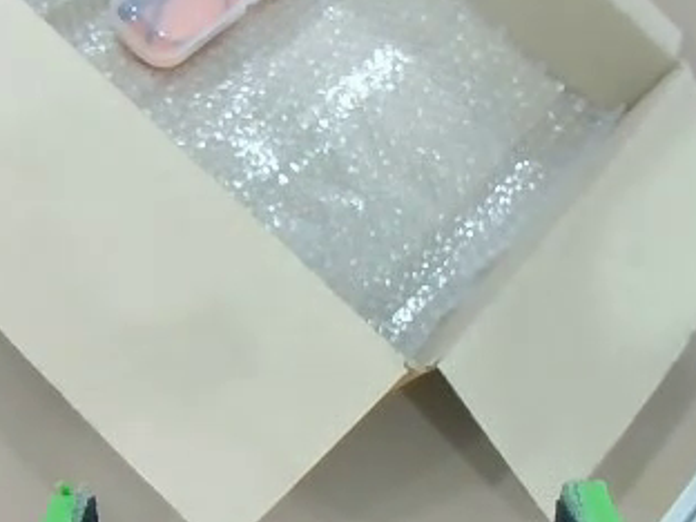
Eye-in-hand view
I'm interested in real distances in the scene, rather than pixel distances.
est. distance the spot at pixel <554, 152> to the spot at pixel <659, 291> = 12.3 centimeters
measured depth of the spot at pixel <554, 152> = 50.6 centimeters
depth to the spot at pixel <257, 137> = 47.6 centimeters
